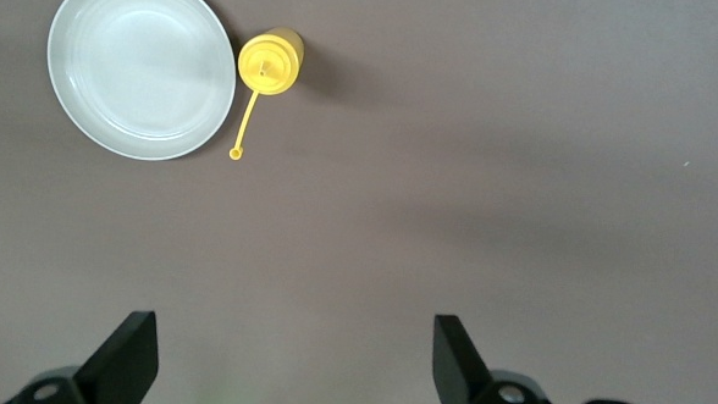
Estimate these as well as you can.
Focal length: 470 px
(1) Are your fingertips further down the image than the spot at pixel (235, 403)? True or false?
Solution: false
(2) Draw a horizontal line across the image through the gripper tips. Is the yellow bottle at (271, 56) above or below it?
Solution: above
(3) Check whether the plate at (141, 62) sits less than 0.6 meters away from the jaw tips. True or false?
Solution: true
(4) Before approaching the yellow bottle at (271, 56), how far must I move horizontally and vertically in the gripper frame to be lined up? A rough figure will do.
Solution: left 0.03 meters / up 0.11 meters
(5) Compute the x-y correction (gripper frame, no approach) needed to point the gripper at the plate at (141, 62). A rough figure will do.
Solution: left 0.19 meters / up 0.12 meters
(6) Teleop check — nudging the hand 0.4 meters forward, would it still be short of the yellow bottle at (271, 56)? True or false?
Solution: false
